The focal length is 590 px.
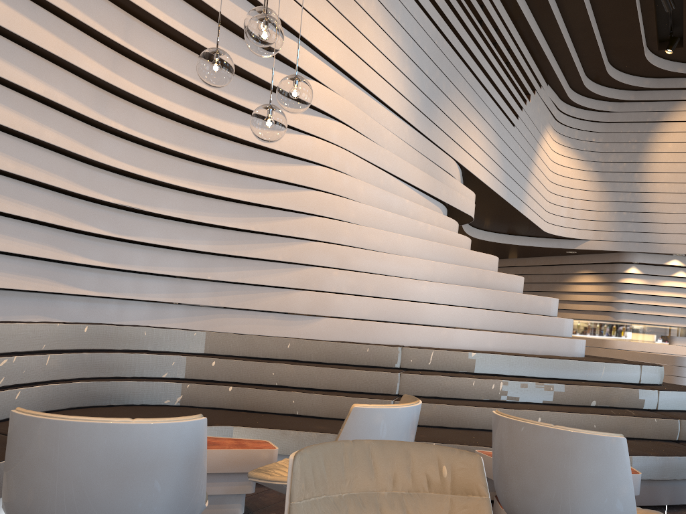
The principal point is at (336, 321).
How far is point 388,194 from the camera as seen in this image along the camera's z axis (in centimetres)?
490

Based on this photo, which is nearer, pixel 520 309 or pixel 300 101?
pixel 300 101

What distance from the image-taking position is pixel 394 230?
4.88 meters

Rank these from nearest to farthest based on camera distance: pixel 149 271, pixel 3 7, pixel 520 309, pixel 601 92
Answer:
pixel 3 7 → pixel 149 271 → pixel 520 309 → pixel 601 92

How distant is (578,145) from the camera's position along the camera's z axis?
1078 centimetres

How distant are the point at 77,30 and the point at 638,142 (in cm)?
1050

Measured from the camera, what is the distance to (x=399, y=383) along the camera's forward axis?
426cm

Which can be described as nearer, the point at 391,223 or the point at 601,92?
the point at 391,223

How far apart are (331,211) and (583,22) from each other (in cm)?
648

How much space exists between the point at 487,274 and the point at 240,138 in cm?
257

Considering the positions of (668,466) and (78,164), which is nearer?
(78,164)

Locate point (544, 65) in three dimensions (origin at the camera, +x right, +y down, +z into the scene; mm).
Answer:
(3217, -3953, 9126)

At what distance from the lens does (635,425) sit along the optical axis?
172 inches

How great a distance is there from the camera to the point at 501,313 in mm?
5044

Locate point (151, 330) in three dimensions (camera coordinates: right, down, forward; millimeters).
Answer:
(-1251, 64, 4008)

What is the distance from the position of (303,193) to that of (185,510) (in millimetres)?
2788

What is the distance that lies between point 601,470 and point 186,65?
2921mm

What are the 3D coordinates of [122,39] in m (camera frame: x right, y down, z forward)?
(-1.06, -1.40, 2.94)

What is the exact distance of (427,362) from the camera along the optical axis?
4463mm

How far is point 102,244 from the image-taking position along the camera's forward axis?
11.6 feet

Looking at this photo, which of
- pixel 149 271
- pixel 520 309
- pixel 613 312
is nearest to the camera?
pixel 149 271

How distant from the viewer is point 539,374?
472cm

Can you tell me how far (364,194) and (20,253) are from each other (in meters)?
2.53
